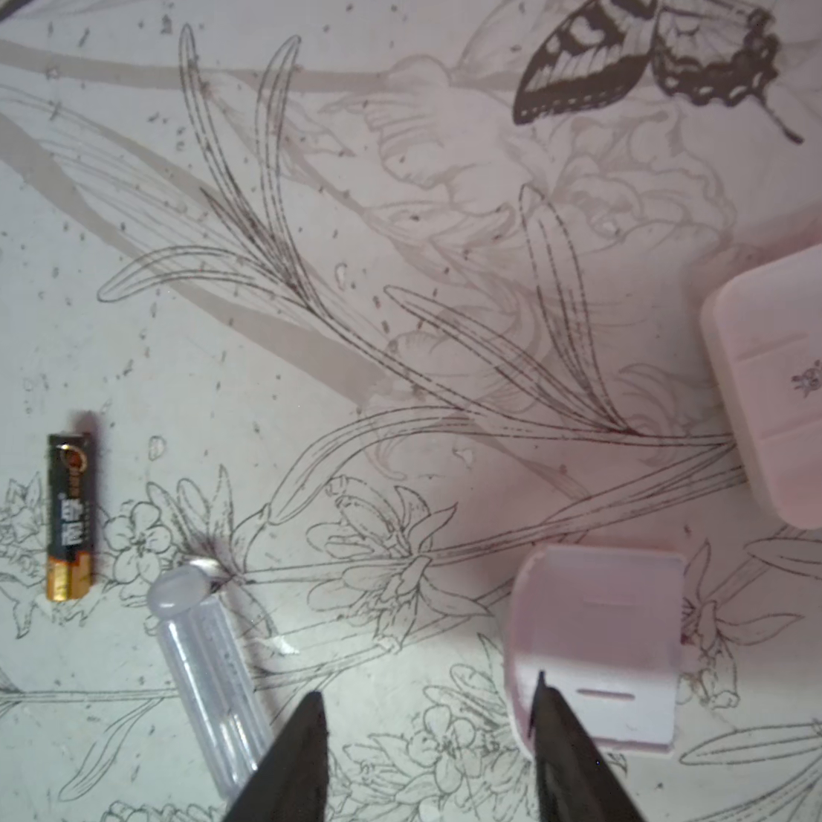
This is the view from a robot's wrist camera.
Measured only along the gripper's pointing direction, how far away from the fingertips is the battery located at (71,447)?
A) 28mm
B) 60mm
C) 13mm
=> B
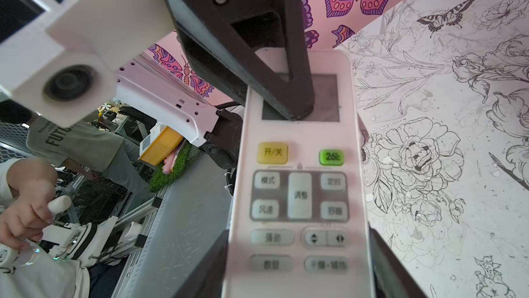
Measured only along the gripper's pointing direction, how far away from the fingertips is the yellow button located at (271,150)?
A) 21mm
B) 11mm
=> A
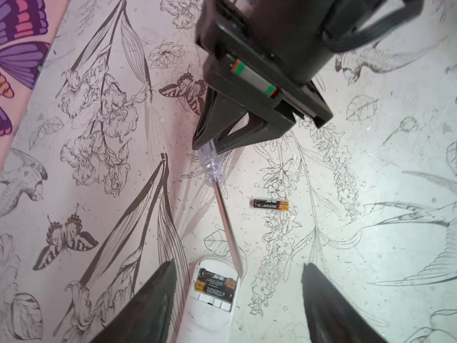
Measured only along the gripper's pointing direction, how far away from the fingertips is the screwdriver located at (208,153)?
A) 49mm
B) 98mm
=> B
